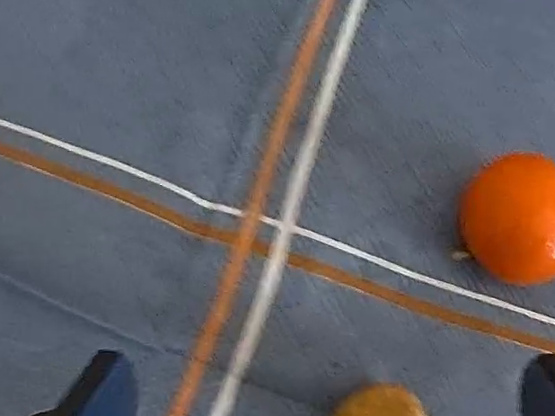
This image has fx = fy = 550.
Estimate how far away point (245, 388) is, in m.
0.13
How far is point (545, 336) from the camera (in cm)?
15.1
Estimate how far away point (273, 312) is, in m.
0.14
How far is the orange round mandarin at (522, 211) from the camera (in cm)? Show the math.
Real span ≈ 3.5 cm
Endpoints: (522, 152), (522, 286)
Apparent span = 286 - 152 = 134 px
Depth = focal length × real span / apparent span = 550 × 3.5 / 134 = 14.4 cm
